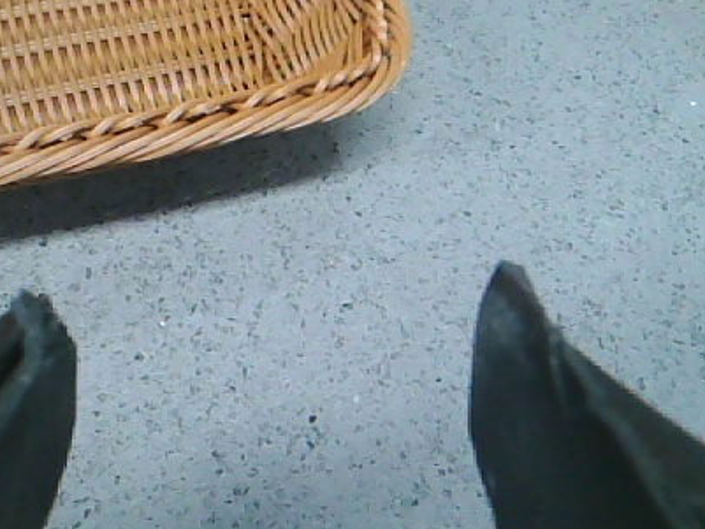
Operator: Estimate depth: the spot at pixel (565,364).
(a) 2.2 centimetres (b) 4.6 centimetres (c) 1.1 centimetres (d) 9.4 centimetres
Robot: d
Operator: Estimate depth: the spot at pixel (503,101).
(a) 106.4 centimetres (b) 184.9 centimetres (c) 61.2 centimetres (d) 35.2 centimetres
Robot: d
Operator: Estimate depth: the spot at pixel (231,436).
(a) 27.7 centimetres (b) 51.9 centimetres (c) 97.3 centimetres
Robot: a
